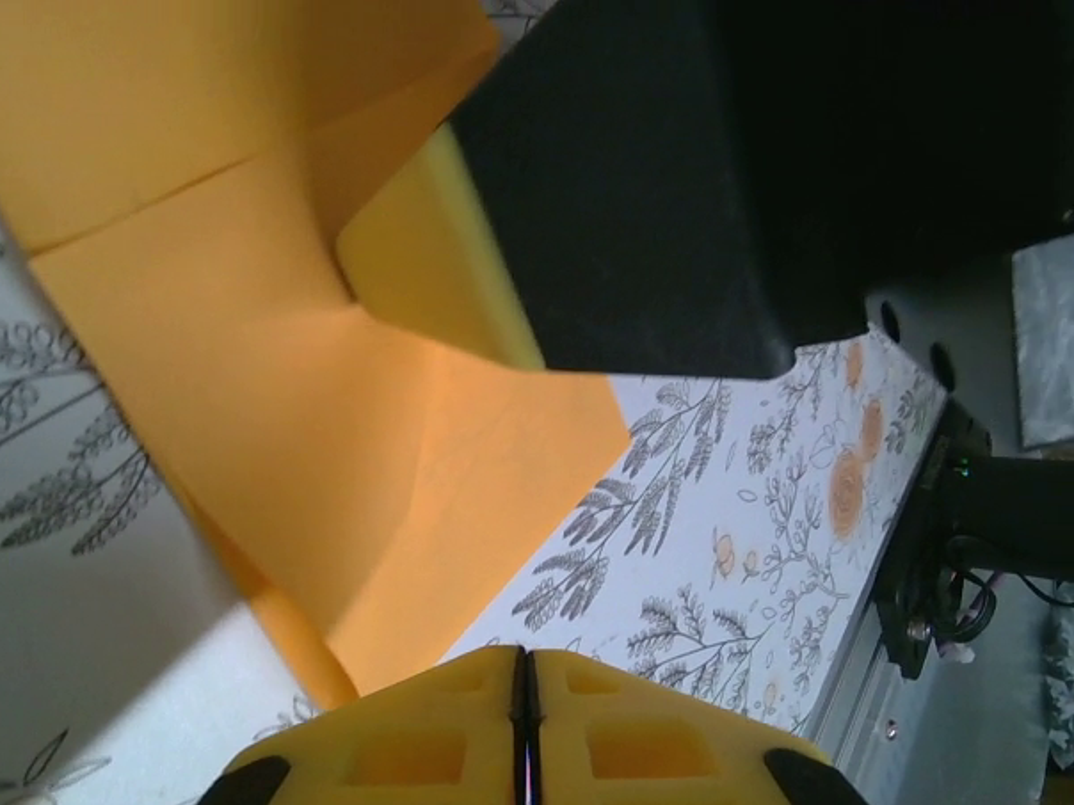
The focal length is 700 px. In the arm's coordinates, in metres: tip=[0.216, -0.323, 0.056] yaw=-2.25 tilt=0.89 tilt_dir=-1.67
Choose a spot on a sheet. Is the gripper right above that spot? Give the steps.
Sheet: at (347, 443)
Going straight down, the gripper lands at: (354, 619)
Offset right in the image ~ -0.002 m
Offset up in the image ~ 0.032 m
Image right, in the arm's axes = (cos(yaw), sin(yaw)) = (cos(-2.25), sin(-2.25)) = (-0.628, -0.778)
Image up, in the arm's axes = (-sin(yaw), cos(yaw)) = (0.778, -0.628)
Move = offset right * image right + offset up * image up = -0.002 * (-0.628, -0.778) + 0.032 * (0.778, -0.628) = (0.026, -0.019) m
Target = tip + move = (0.216, -0.323) + (0.026, -0.019) = (0.242, -0.342) m
Length of the move = sqrt(0.026**2 + (-0.019)**2) = 0.032 m
Lined up (within 0.02 m)? 0.032 >= 0.02, so no
